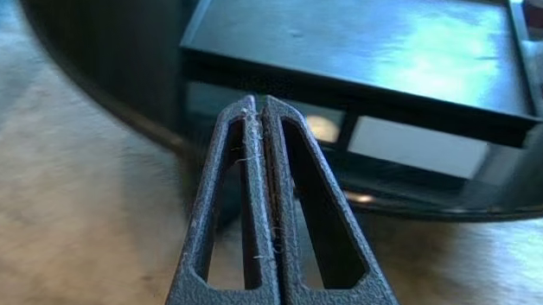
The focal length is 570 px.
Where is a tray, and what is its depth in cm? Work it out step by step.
Location: (358, 22)
Edges: (197, 6), (527, 71)
Span in the image = √((527 − 197)² + (71 − 6)²) = 336 px
True span ≈ 36.4 cm
Depth = focal length × true span ÷ span in the image = 570 × 36.4 ÷ 336 = 61.8 cm
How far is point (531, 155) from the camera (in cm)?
52.9
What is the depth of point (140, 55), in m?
0.597
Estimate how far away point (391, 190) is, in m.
0.490
